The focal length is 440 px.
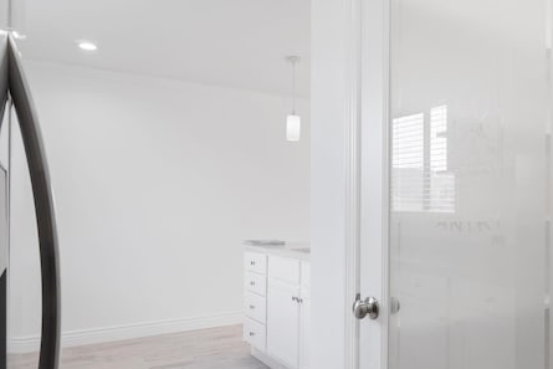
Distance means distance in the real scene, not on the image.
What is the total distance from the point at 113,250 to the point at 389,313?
3.57m

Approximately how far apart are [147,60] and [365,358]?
3396mm

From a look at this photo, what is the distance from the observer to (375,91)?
1342 mm

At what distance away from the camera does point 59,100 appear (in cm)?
414

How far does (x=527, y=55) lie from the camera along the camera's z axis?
892 millimetres

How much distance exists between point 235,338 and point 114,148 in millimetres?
2143

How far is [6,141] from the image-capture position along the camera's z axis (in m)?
0.52

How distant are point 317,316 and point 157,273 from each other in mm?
3131

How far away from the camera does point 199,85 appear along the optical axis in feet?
15.5

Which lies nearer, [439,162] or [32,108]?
[32,108]

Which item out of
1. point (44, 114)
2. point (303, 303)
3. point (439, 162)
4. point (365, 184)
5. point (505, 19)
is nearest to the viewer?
point (505, 19)

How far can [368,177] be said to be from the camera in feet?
4.48

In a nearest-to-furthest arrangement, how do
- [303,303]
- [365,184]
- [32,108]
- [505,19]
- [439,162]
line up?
[32,108] < [505,19] < [439,162] < [365,184] < [303,303]

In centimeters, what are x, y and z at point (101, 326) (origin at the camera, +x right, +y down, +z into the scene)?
(-161, 132, 418)

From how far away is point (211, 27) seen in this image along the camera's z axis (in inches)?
125

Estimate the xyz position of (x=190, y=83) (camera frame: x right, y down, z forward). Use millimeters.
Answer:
(-870, -1035, 4687)

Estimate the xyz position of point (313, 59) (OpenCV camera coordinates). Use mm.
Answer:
(148, -481, 1695)

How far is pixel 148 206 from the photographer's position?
4459mm

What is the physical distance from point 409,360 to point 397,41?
927 millimetres

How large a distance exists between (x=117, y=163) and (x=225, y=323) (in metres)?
1.98

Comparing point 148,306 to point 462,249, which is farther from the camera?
point 148,306

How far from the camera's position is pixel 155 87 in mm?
4530

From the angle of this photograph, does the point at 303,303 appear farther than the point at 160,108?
No
